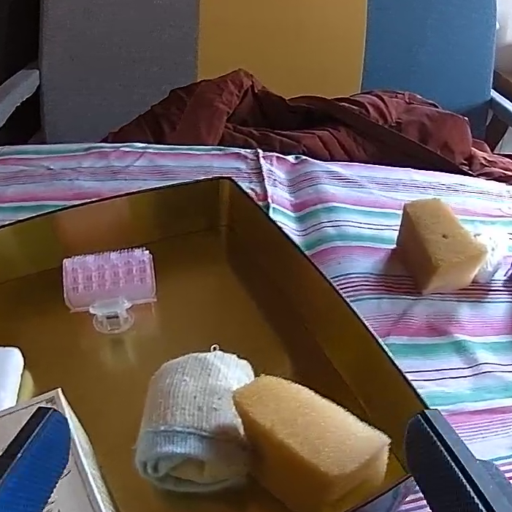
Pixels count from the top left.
Question: For which would a laser rangefinder at the camera measure a shorter light flight time: the pink hair roller or the yellow sponge?
Options: the yellow sponge | the pink hair roller
Answer: the yellow sponge

Question: In normalised coordinates running from -1 at the right edge to +1 at the left edge, is the pink hair roller's horizontal coordinate positive or negative?
Options: negative | positive
Answer: positive

Question: Suppose you skip the pink hair roller except when it is farther from the camera than the yellow sponge. Do you skip the pink hair roller?
Options: no | yes
Answer: no

Question: With x counting up from the image's left edge, would assigning the pink hair roller's x to the yellow sponge by mistake give an x that is too large or too small?
Options: too large | too small
Answer: too small

